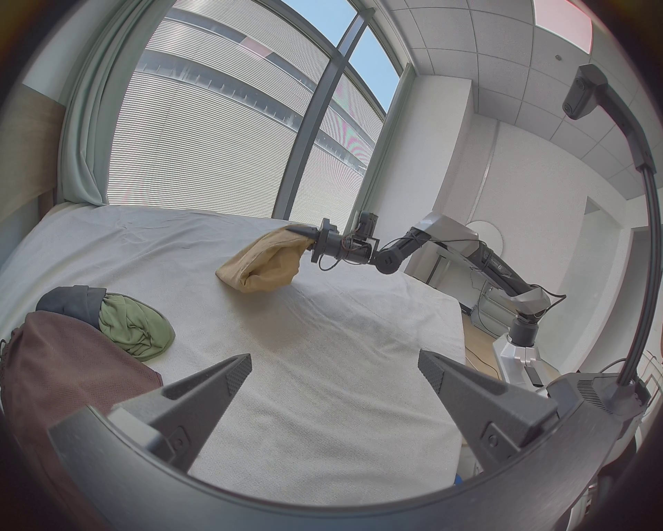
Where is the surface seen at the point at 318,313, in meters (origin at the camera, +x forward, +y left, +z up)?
(0.453, 0.031, -0.123)

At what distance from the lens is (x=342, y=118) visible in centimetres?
145.3

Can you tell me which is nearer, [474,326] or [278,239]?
[278,239]

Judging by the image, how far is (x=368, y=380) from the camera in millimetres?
304

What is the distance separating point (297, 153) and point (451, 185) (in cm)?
206.3

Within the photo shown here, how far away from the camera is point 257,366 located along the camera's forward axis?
253 millimetres

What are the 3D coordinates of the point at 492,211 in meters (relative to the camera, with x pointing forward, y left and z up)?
(1.898, -2.253, 0.753)

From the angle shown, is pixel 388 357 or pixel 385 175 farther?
pixel 385 175

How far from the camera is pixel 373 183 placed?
2001 millimetres

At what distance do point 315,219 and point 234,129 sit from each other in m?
1.123

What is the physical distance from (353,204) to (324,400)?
6.945 ft

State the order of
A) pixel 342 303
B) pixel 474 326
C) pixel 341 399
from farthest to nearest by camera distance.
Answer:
pixel 474 326
pixel 342 303
pixel 341 399

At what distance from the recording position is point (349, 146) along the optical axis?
169.3 centimetres

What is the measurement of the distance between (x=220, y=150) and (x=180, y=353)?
1.254 meters

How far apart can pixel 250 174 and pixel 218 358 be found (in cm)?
134.5

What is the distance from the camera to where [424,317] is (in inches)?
24.93

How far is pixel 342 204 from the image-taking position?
79.71 inches

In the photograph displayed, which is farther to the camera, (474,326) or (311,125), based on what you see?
(474,326)

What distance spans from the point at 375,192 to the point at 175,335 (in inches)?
89.08

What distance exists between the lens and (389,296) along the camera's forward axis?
698mm

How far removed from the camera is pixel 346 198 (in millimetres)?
2032

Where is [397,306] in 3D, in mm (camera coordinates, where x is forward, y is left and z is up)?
(641, -253, -155)

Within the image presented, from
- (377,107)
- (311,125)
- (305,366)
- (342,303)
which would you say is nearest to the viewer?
(305,366)
